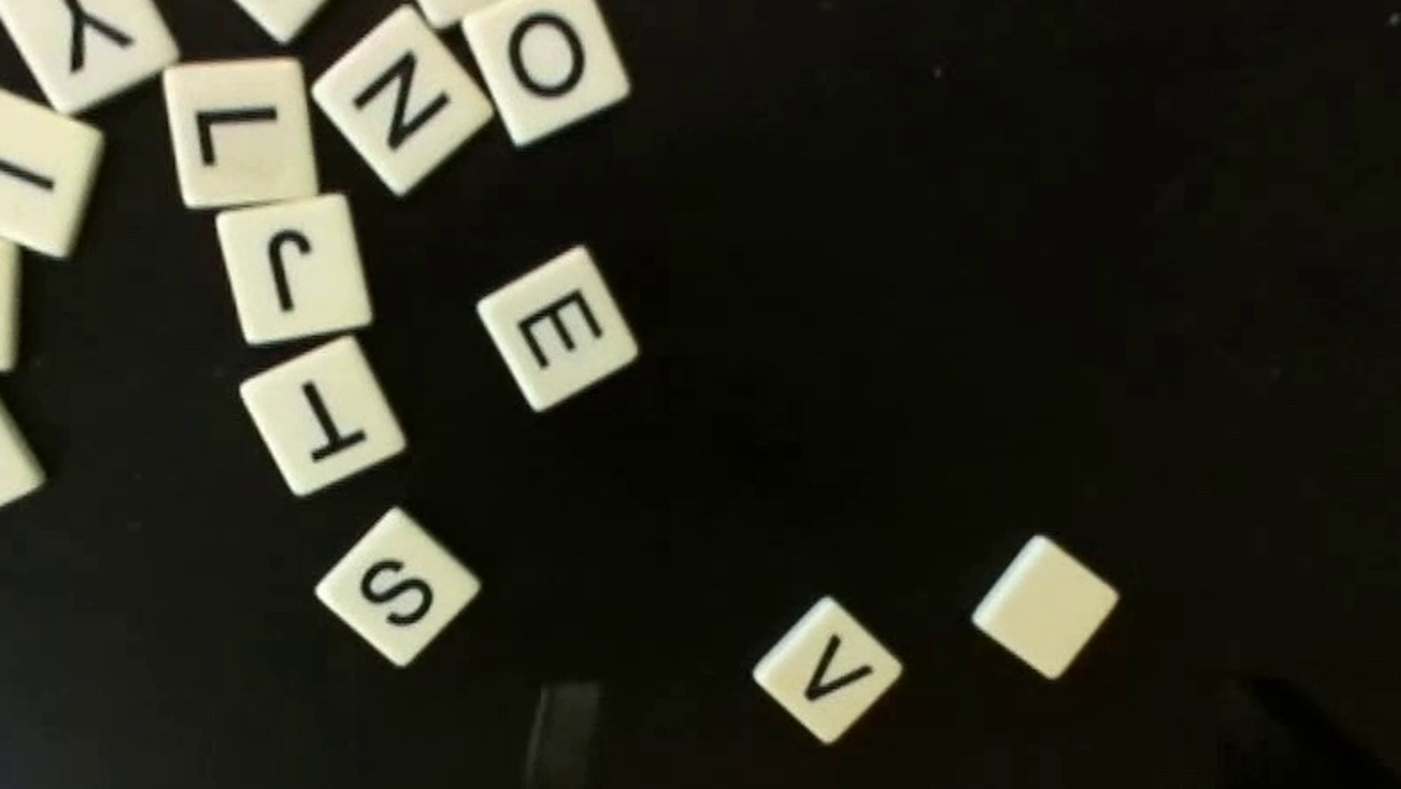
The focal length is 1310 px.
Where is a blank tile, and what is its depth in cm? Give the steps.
Location: (1044, 606)
Edge pixels: (1010, 654), (1081, 562)
Size in pixels = sqrt((1081 - 1010)**2 + (654 - 562)**2) = 116 px
Actual size ~ 2.0 cm
Depth = focal length * actual size / size in pixels = 1310 * 2.0 / 116 = 22.6 cm
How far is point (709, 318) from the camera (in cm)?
20.6
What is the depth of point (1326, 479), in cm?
22.9
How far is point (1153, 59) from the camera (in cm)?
20.5
